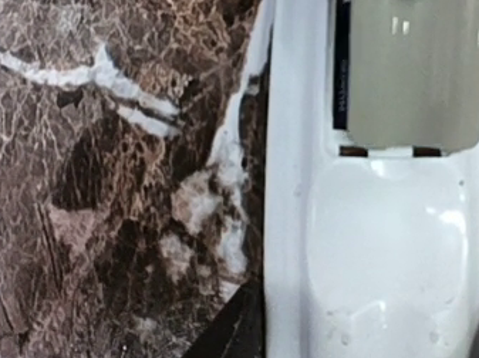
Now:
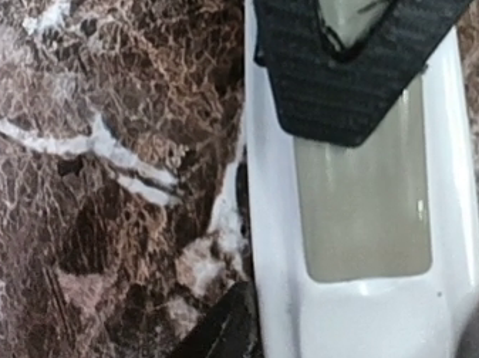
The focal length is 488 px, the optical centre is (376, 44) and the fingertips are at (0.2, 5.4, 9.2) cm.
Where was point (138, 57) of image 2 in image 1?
out of view
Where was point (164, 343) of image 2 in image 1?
[154, 284]
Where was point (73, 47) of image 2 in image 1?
out of view
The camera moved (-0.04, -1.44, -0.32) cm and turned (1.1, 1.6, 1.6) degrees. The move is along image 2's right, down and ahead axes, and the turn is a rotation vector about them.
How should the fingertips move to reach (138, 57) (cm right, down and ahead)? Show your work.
In image 1: out of view, so can't triangulate
Depth ≈ 12.1 cm
Right of the camera ≈ -6.4 cm
Down from the camera ≈ 0.4 cm
Offset = (right, down, depth) - fingertips = (-6.4, 0.4, 12.1) - (0.2, 5.4, 9.2) = (-6.6, -5.0, 2.9) cm
Between the fingers? no
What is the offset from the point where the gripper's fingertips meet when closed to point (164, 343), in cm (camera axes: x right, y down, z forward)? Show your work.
In image 1: (154, 284)
Lens distortion: too large to triangulate
Depth ≈ 9.6 cm
Right of the camera ≈ -5.2 cm
Down from the camera ≈ 7.3 cm
Offset = (right, down, depth) - fingertips = (-5.2, 7.3, 9.6) - (0.2, 5.4, 9.2) = (-5.4, 1.9, 0.4) cm
Between the fingers? no
